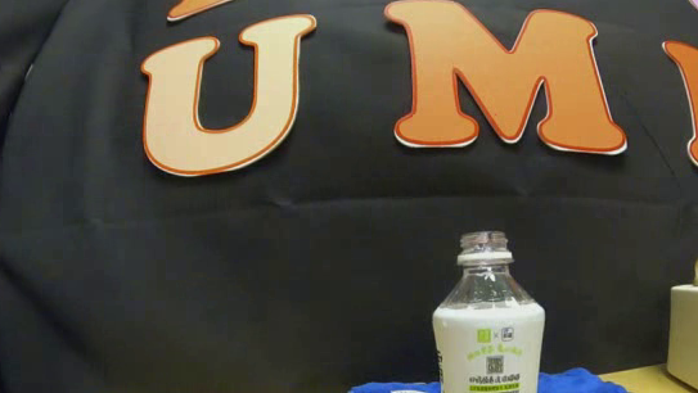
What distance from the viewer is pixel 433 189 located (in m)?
0.602

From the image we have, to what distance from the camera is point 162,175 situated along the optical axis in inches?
25.49

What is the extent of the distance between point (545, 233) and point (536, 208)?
45mm

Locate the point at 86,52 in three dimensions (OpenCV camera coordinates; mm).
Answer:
(-561, -411, 734)

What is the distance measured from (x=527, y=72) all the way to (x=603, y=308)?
1.489 feet

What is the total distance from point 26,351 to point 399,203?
759mm

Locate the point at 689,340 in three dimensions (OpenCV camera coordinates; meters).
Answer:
(0.529, 0.205, 0.437)

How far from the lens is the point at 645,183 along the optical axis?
583mm

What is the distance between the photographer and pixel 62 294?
605mm

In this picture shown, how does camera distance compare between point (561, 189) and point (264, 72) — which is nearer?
point (561, 189)

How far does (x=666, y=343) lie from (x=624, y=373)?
0.113m

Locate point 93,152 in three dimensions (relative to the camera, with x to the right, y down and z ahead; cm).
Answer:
(-47.3, -12.6, 67.2)

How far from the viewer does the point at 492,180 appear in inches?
23.55

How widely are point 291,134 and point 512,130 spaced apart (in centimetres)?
33.8

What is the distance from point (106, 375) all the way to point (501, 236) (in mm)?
715

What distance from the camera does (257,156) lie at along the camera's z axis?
2.084 ft

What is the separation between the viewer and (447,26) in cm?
64.0

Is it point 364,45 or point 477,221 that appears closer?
point 477,221

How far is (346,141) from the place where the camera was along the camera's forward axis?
24.55 inches

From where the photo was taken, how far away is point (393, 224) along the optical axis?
1.965 ft
